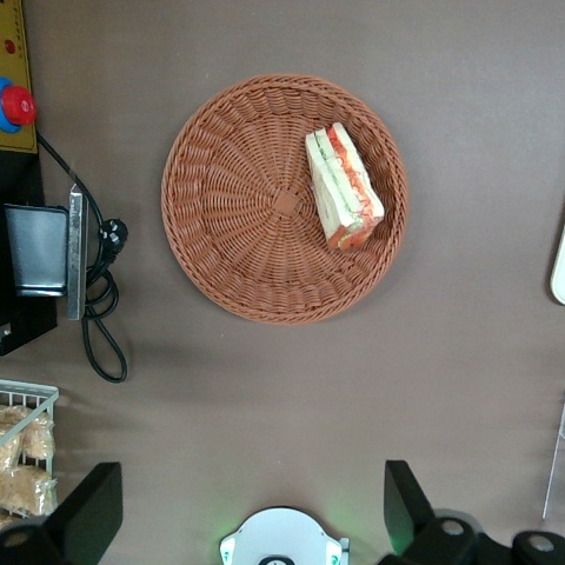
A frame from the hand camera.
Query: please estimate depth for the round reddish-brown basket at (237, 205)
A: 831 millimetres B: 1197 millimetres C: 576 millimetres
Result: C: 576 millimetres
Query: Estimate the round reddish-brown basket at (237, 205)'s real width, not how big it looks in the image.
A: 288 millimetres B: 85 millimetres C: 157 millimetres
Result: A: 288 millimetres
